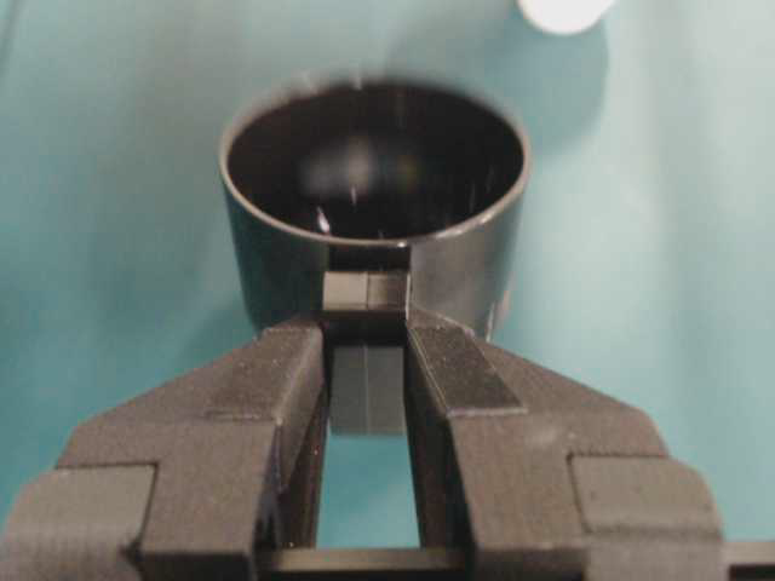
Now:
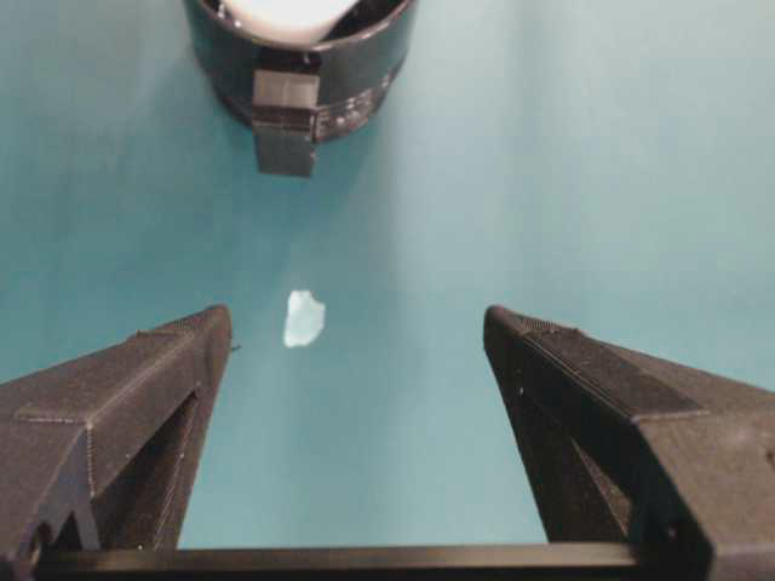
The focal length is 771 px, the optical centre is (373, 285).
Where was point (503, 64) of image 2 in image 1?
[672, 356]
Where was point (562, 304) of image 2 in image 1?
out of view
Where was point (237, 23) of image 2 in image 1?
moved
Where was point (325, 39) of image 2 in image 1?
moved
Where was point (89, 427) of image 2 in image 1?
on the gripper
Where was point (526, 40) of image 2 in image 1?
[698, 322]
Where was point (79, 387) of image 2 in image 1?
on the gripper
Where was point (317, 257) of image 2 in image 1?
out of view
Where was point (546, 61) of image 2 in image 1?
[728, 349]
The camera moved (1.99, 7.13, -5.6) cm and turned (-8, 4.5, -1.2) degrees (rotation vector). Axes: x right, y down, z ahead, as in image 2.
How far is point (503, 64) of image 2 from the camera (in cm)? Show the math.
Match in image 1: (672, 356)
Lens distortion: small
With the camera's turn undone = (672, 356) rotated by (8, -4.5, 1.2) degrees = (603, 253)
Parallax in y = 253 − 64 = 189 px
Pixels from centre = 253 − 285 = -32 px
Depth = (focal length × move down − pixels from centre × move ahead) ÷ parallax = (771 × 7.13 − (-32) × (-5.6)) ÷ 189 = (5497.23 − 179.2) ÷ 189 = 5318.03 ÷ 189 = 28.1 cm
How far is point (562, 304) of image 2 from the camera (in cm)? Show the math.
Match in image 1: out of view, so can't triangulate
Estimated depth ≈ 25.8 cm
